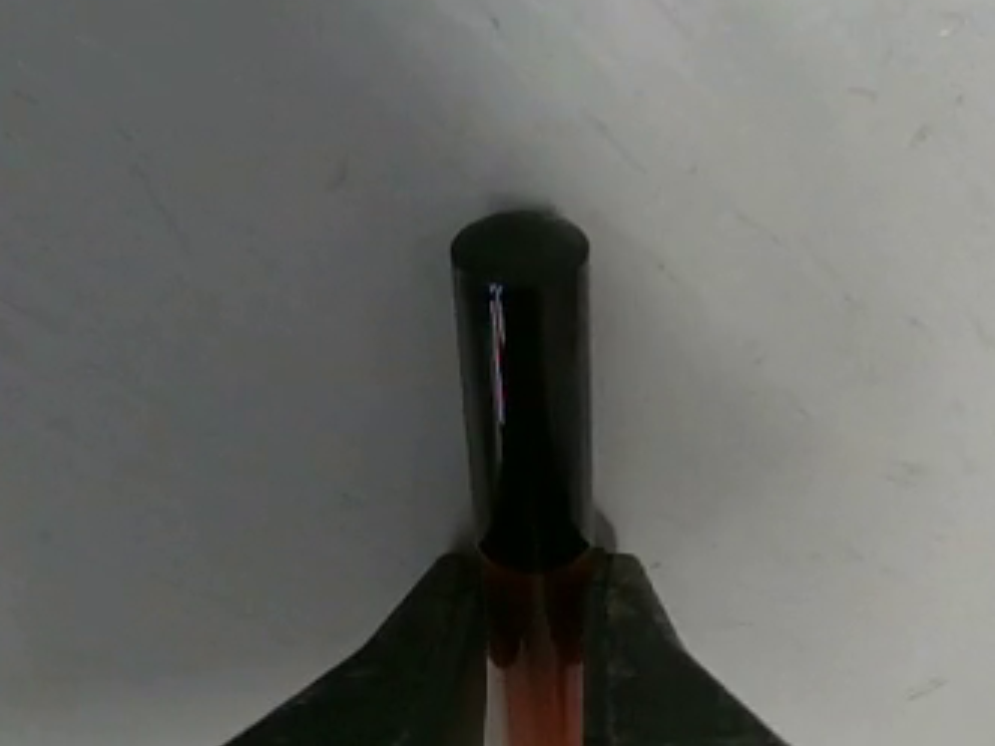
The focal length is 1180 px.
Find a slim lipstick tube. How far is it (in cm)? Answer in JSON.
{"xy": [521, 266], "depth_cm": 11.1}
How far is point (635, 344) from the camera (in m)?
0.13
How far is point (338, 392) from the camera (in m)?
0.12
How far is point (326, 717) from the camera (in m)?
0.09
